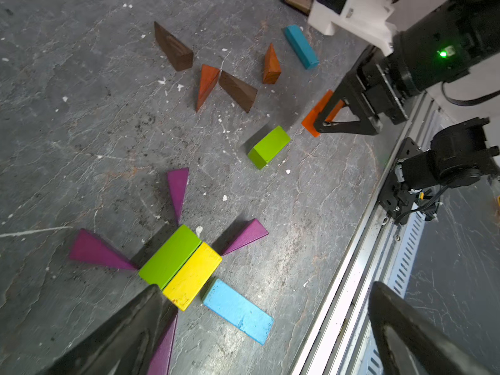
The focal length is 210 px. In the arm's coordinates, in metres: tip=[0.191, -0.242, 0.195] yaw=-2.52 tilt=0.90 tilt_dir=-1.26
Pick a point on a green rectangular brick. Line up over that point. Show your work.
Green rectangular brick: at (171, 257)
Going straight down, the gripper lands at: (211, 278)
Offset right in the image ~ -0.046 m
Offset up in the image ~ 0.021 m
Image right, in the arm's axes = (cos(yaw), sin(yaw)) = (cos(-2.52), sin(-2.52)) = (-0.813, -0.582)
Image up, in the arm's axes = (-sin(yaw), cos(yaw)) = (0.582, -0.813)
Move = offset right * image right + offset up * image up = -0.046 * (-0.813, -0.582) + 0.021 * (0.582, -0.813) = (0.050, 0.010) m
New position = tip + move = (0.191, -0.242) + (0.050, 0.010) = (0.241, -0.232) m
Length of the move = sqrt(0.050**2 + 0.010**2) = 0.051 m
Already lined up (within 0.02 m)? 0.051 >= 0.02, so no
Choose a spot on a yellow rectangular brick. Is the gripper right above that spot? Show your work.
Yellow rectangular brick: at (193, 275)
Going straight down, the gripper lands at: (211, 278)
Offset right in the image ~ -0.023 m
Offset up in the image ~ 0.004 m
Image right, in the arm's axes = (cos(yaw), sin(yaw)) = (cos(-2.52), sin(-2.52)) = (-0.813, -0.582)
Image up, in the arm's axes = (-sin(yaw), cos(yaw)) = (0.582, -0.813)
Move = offset right * image right + offset up * image up = -0.023 * (-0.813, -0.582) + 0.004 * (0.582, -0.813) = (0.021, 0.010) m
New position = tip + move = (0.191, -0.242) + (0.021, 0.010) = (0.212, -0.232) m
Length of the move = sqrt(0.021**2 + 0.010**2) = 0.023 m
Lined up (within 0.02 m)? 0.023 >= 0.02, so no
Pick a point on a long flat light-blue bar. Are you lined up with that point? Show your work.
Long flat light-blue bar: at (238, 310)
Going straight down, the gripper lands at: (211, 278)
Offset right in the image ~ 0.033 m
Offset up in the image ~ -0.032 m
Image right, in the arm's axes = (cos(yaw), sin(yaw)) = (cos(-2.52), sin(-2.52)) = (-0.813, -0.582)
Image up, in the arm's axes = (-sin(yaw), cos(yaw)) = (0.582, -0.813)
Move = offset right * image right + offset up * image up = 0.033 * (-0.813, -0.582) + (-0.032) * (0.582, -0.813) = (-0.045, 0.007) m
New position = tip + move = (0.191, -0.242) + (-0.045, 0.007) = (0.146, -0.235) m
Length of the move = sqrt((-0.045)**2 + 0.007**2) = 0.046 m
Lined up (within 0.02 m)? 0.046 >= 0.02, so no
